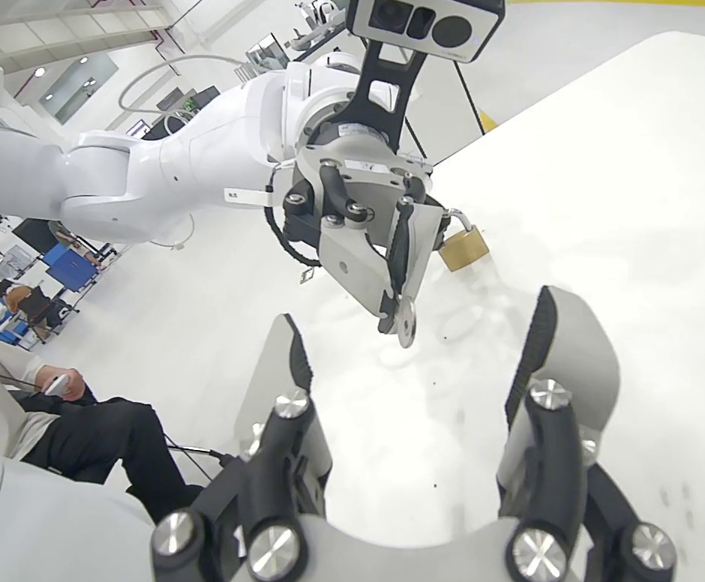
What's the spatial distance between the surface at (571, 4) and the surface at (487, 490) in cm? 400.8
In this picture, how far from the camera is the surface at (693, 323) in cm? 18.4
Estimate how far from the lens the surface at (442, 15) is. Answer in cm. 16.0
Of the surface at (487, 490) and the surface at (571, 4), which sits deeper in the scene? surface at (571, 4)
